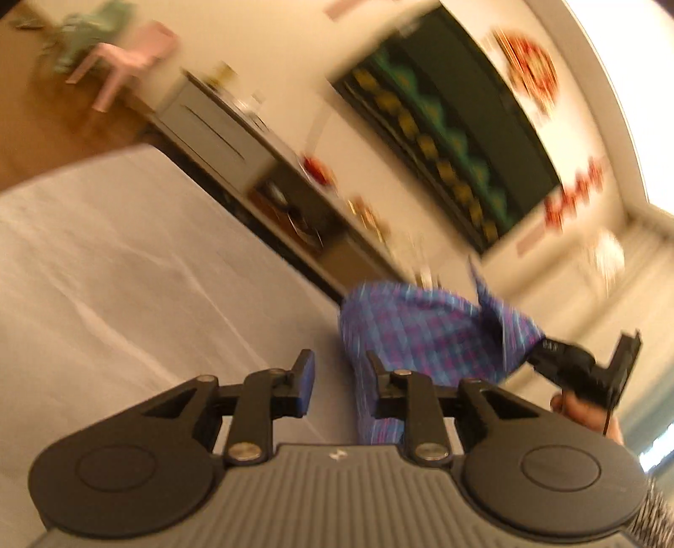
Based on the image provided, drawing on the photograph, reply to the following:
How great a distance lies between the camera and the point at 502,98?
4.560ft

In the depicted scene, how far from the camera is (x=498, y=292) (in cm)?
210.0

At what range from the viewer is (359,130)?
5.207 feet

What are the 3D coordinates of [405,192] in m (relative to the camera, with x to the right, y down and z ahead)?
(0.388, -0.565, 1.764)

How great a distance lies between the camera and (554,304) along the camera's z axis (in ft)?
5.661

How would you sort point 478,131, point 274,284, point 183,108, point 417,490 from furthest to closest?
point 478,131 > point 183,108 > point 274,284 > point 417,490

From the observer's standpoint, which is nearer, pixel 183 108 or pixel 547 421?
pixel 547 421

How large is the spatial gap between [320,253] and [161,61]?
157.1 cm

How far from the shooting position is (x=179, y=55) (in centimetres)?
128.2

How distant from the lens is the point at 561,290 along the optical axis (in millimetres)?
1717

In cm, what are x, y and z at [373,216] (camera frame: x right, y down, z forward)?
(19.5, -41.1, 178.1)

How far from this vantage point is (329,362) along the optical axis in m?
0.425

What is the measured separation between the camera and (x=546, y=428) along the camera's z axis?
59 millimetres

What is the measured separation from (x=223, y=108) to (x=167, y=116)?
306 millimetres

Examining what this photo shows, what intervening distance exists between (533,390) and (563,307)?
59.3cm

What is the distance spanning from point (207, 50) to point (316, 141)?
896mm

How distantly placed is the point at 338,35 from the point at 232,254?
161.9 centimetres

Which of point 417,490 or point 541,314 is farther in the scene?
point 541,314

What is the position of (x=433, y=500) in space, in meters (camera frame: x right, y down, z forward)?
(0.018, 0.041, 0.048)

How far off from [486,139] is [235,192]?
1.405 meters

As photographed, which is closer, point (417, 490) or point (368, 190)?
point (417, 490)

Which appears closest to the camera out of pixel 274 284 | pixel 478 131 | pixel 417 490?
pixel 417 490

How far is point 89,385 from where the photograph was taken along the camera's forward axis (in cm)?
14.7
